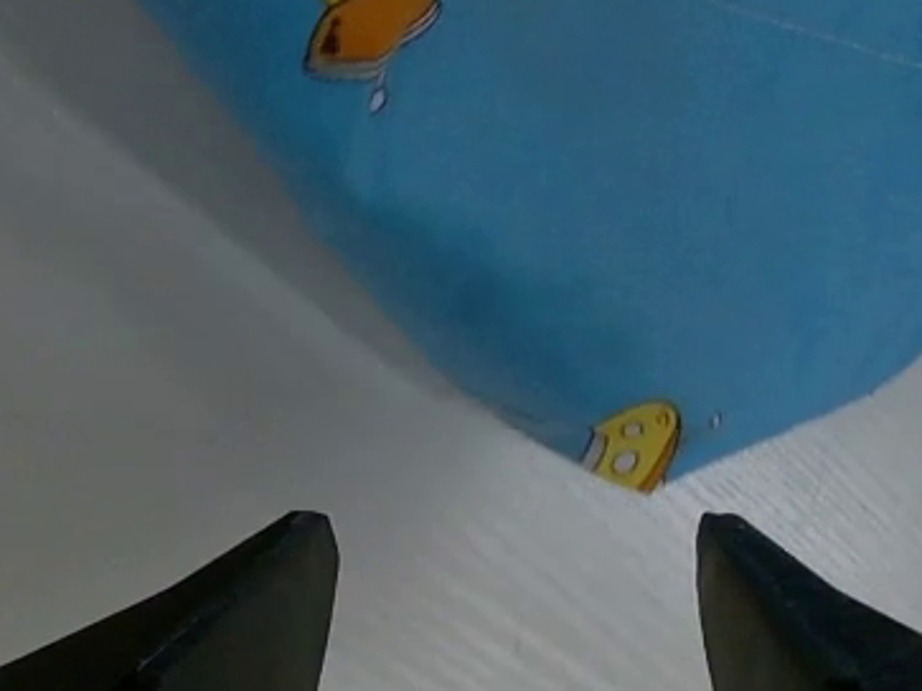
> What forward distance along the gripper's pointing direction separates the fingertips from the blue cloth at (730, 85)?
Around 56 millimeters to go.
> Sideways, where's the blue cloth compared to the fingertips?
That's 34 millimeters right.
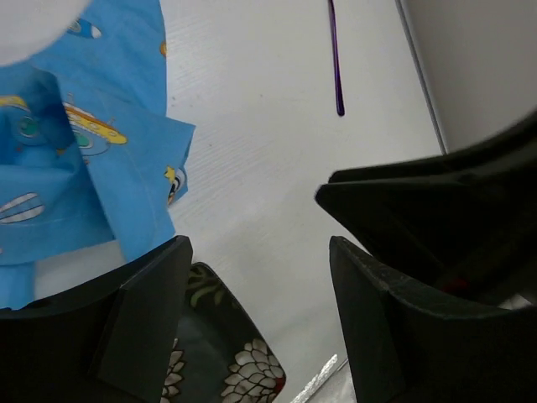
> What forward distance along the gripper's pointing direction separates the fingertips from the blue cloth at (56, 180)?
Around 55 millimeters to go.
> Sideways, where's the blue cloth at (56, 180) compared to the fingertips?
That's 124 millimeters left.
